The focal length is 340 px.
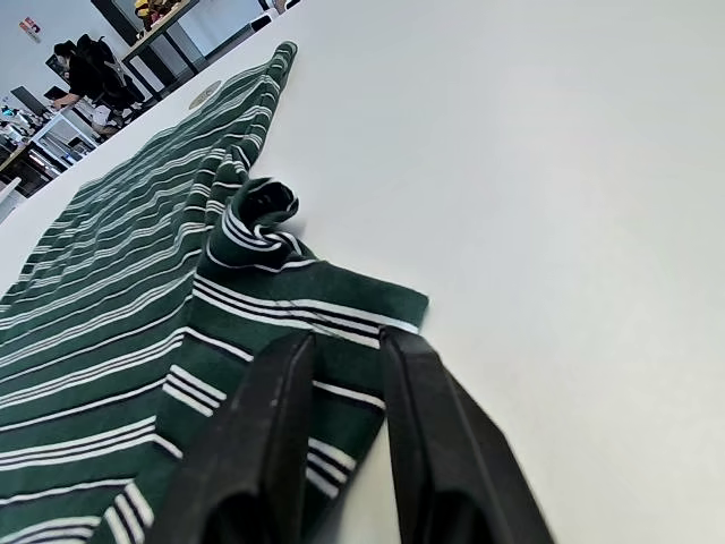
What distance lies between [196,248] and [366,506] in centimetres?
16.4

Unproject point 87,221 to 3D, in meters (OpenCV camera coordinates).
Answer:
(-0.290, -0.076, 0.365)

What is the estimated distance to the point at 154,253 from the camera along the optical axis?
226 millimetres

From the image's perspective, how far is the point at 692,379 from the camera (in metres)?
0.078

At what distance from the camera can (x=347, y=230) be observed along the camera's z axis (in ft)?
0.501

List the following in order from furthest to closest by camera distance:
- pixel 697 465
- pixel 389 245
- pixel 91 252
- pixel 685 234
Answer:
pixel 91 252 → pixel 389 245 → pixel 685 234 → pixel 697 465

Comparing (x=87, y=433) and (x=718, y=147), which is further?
(x=87, y=433)

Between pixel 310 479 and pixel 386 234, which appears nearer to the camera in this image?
pixel 310 479

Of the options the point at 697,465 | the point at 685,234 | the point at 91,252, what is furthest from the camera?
the point at 91,252

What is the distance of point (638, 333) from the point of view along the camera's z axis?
86 mm

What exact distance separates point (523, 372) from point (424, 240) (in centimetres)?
5.8

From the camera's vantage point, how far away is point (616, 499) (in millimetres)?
73

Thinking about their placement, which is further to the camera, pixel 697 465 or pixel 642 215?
pixel 642 215

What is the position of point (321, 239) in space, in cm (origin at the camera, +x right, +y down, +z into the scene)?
(-1.8, -2.4, 15.7)

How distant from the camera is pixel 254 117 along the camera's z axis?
0.281 metres

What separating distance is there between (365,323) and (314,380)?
24mm

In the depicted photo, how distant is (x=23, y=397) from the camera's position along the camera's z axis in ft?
0.636

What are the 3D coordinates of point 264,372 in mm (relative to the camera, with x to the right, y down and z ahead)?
(-21, 18, 76)

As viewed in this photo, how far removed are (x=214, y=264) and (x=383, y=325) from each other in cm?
8.2

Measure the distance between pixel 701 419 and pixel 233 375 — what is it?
0.128m

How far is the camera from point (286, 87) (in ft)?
1.007

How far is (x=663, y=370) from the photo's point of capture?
0.265 feet

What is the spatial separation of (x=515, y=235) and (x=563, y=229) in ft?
0.045
